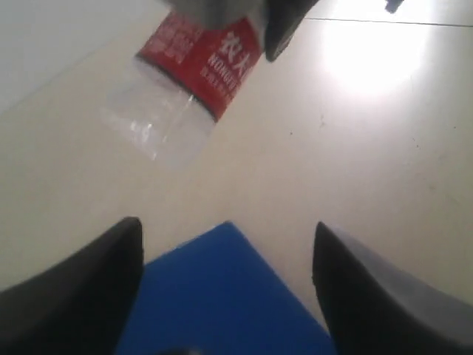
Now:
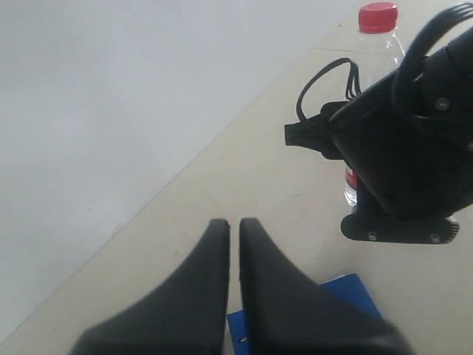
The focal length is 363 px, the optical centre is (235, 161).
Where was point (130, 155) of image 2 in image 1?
out of view
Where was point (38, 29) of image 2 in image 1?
out of view
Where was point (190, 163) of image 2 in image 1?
out of view
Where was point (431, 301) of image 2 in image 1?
[331, 224]
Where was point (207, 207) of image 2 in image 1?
[10, 178]
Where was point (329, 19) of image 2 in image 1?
out of view
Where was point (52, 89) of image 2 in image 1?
out of view
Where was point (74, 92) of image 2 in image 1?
out of view
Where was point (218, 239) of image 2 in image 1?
on the gripper
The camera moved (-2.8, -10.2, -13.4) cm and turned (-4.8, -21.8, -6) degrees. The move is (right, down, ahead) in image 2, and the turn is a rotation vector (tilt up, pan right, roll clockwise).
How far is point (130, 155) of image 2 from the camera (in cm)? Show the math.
Same point in image 1: out of view, so can't triangulate
Depth by eye: about 54.1 cm
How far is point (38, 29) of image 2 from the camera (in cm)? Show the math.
Same point in image 1: out of view, so can't triangulate
Depth by eye: about 39.8 cm
